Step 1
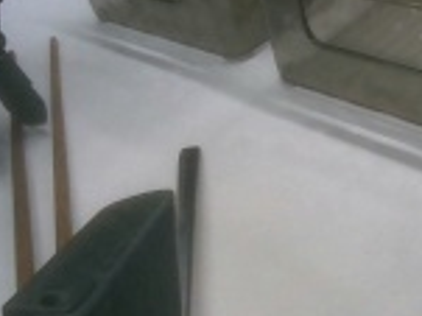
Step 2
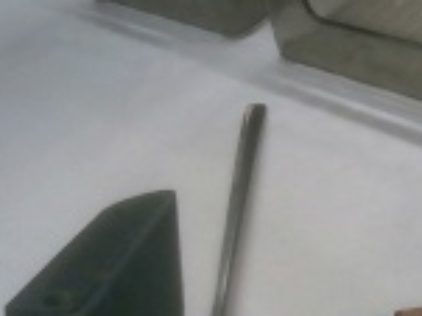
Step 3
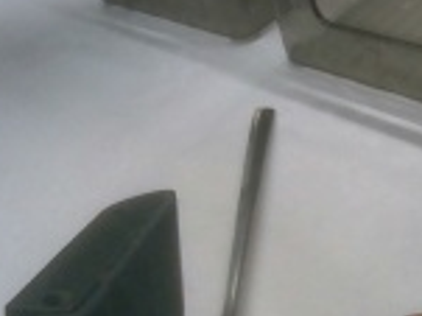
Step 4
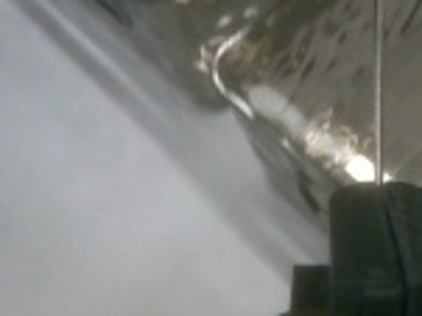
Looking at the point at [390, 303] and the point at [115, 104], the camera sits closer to the point at [390, 303].
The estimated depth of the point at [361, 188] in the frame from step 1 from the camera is 24.9 centimetres.
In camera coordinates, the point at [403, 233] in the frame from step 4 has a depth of 8.5 centimetres.
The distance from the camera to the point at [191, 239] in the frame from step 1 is 25.5 centimetres.
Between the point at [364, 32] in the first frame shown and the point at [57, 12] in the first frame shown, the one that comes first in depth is the point at [364, 32] in the first frame shown.
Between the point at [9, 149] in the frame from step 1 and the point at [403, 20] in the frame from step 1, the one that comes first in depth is the point at [403, 20] in the frame from step 1.
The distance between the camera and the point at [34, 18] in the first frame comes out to 48.0 centimetres.
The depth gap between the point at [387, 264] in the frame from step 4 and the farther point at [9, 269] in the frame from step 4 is 17.5 centimetres.
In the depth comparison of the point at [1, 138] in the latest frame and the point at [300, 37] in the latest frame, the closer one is the point at [300, 37] in the latest frame.
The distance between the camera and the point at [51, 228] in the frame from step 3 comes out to 27.9 centimetres.
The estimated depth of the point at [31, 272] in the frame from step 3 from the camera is 26.2 centimetres.
